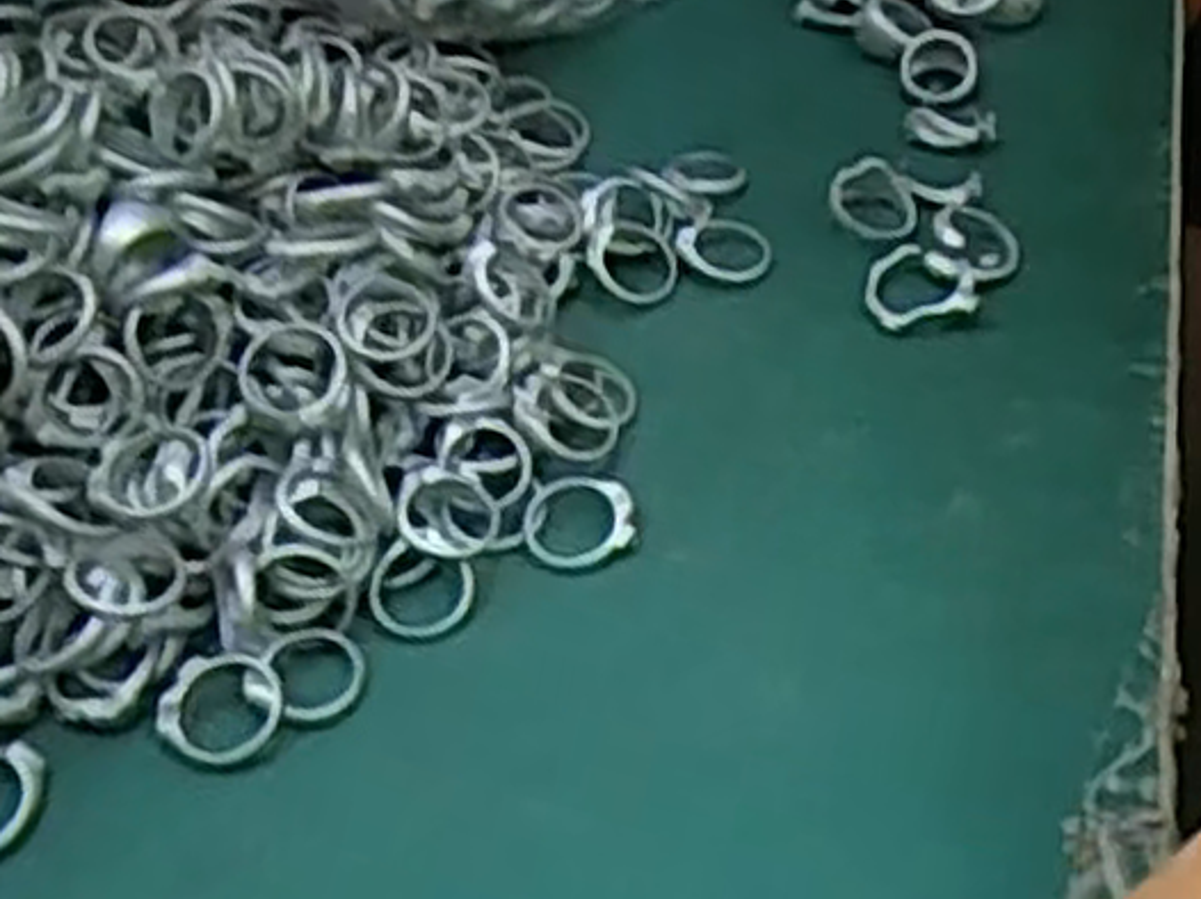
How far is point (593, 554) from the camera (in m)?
0.35
